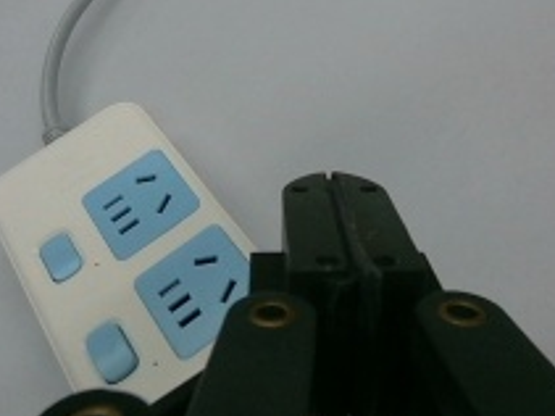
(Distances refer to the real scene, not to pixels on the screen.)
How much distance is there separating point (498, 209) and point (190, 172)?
11.5 cm

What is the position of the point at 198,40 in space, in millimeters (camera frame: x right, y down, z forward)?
(-39, -84, 282)

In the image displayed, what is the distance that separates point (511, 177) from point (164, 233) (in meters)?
0.132

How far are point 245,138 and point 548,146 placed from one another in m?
0.123

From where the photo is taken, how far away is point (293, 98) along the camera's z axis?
25.5 cm

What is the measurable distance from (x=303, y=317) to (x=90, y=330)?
0.421 ft

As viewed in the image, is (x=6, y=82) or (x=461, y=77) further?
(x=6, y=82)

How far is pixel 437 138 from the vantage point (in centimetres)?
23.3

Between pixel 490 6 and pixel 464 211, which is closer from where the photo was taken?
pixel 464 211

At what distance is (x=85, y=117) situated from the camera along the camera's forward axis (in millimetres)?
269

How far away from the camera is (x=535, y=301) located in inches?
7.66

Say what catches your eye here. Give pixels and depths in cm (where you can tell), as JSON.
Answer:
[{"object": "grey cable", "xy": [59, 38]}, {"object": "power strip", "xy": [122, 261], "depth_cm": 19.3}]

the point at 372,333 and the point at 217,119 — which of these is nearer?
the point at 372,333

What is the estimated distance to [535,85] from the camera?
23.7cm

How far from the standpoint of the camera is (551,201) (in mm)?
211

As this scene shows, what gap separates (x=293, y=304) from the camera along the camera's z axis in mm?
75

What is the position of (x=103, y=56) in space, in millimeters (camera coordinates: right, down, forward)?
(-88, -77, 288)

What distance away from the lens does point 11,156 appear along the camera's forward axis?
10.41 inches
